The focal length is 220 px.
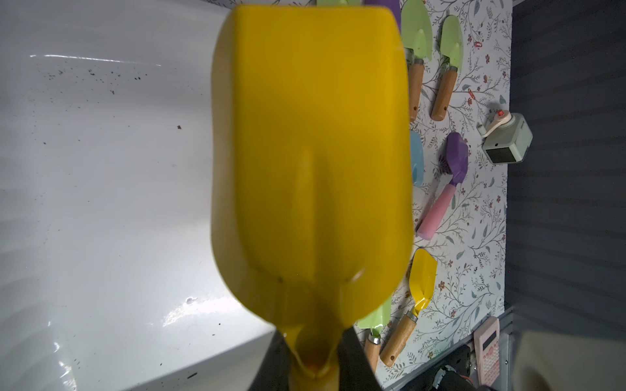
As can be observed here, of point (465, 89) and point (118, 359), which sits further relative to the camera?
point (465, 89)

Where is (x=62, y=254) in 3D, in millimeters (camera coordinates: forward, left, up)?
(183, 209, -47)

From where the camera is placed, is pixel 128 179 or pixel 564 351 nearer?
pixel 128 179

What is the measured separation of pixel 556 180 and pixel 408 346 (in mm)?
475

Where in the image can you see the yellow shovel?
[311, 152]

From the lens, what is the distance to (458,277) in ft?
1.514

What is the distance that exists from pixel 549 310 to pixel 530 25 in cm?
61.9

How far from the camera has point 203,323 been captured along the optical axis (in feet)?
0.771

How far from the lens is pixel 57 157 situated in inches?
6.96

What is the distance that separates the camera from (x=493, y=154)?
46.3cm

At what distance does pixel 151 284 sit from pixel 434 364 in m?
0.512

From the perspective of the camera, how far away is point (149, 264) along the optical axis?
209 millimetres

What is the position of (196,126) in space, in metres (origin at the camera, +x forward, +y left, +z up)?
(0.220, 0.116, 0.065)

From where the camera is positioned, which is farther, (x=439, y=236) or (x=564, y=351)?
(x=564, y=351)

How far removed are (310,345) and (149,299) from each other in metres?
0.222

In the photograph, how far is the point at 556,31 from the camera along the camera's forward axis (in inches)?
18.41

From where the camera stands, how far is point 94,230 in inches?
7.48

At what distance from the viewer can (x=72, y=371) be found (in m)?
0.188
